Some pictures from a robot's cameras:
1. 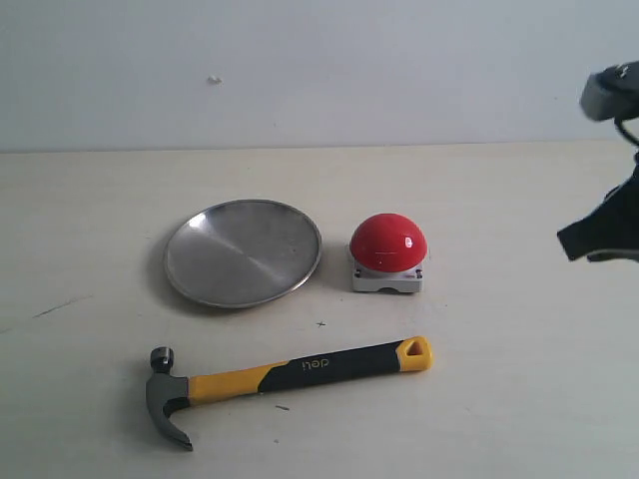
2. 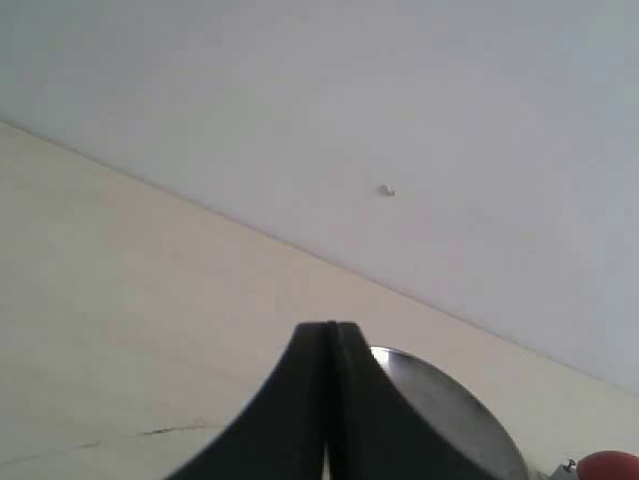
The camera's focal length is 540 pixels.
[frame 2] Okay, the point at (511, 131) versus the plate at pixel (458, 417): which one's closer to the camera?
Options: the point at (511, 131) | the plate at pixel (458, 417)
the plate at pixel (458, 417)
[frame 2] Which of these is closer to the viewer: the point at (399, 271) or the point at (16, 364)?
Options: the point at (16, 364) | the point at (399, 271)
the point at (16, 364)
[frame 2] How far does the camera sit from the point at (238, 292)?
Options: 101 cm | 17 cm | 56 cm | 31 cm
56 cm
